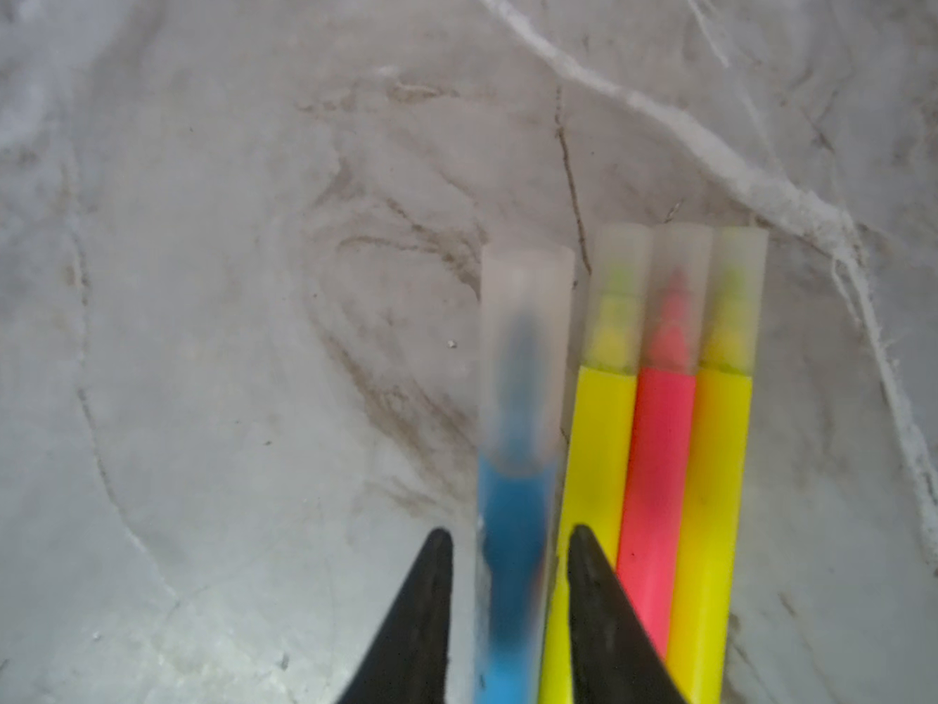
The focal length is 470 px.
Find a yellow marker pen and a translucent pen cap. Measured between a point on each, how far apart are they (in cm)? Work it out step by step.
Yellow marker pen: at (701, 596), depth: about 12.0 cm
Translucent pen cap: at (664, 335), depth: about 12.3 cm
Offset in the image plane: about 6.2 cm
Depth offset = 12.3 - 12.0 = 0.3 cm
Distance = sqrt(offset in the image plane^2 + depth offset^2) = sqrt(6.2^2 + 0.3^2) = 6.2 cm
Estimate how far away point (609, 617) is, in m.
0.070
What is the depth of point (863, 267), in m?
0.139
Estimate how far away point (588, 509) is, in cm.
11.8
